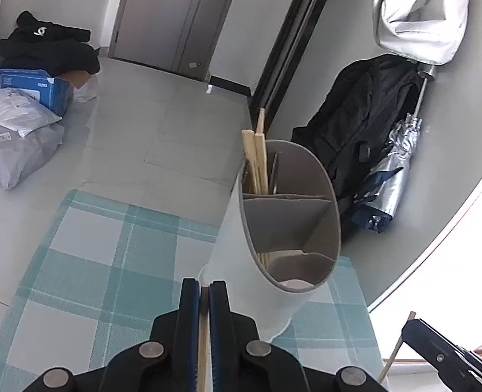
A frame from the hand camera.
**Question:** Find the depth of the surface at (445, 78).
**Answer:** 0.450 meters

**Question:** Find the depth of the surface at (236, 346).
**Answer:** 0.075 meters

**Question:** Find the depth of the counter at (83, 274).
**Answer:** 0.281 meters

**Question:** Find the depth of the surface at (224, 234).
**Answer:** 0.269 meters

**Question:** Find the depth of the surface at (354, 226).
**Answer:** 0.610 meters

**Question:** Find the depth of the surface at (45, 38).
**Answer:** 0.896 meters

